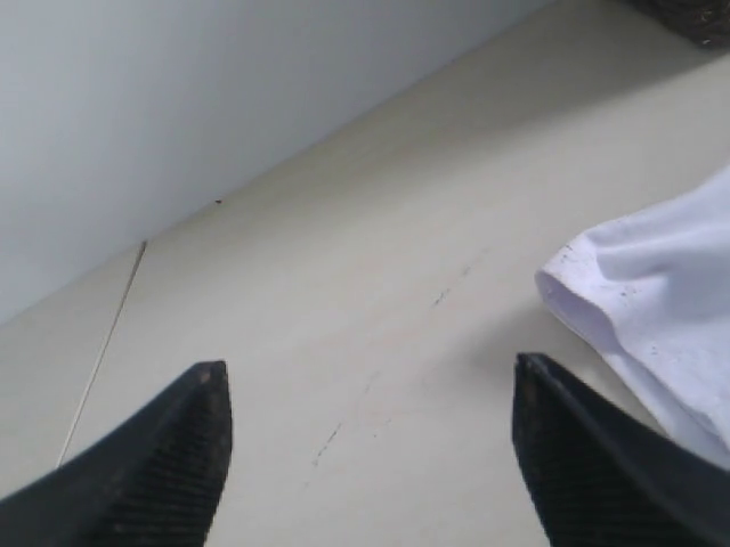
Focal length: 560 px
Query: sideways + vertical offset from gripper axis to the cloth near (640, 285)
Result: The alignment correction needed for the cloth near (640, 285) in the gripper's frame is 14.6 centimeters right and 5.3 centimeters down.
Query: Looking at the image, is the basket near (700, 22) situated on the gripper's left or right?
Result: Looks like right.
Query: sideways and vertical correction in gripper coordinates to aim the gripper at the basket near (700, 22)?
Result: It's 24.5 centimeters right and 8.2 centimeters up in the gripper's frame.
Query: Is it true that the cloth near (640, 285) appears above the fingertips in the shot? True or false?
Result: True.
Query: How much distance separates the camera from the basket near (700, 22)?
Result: About 41.4 centimeters from the camera.
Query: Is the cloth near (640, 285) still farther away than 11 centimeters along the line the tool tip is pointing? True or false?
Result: True.
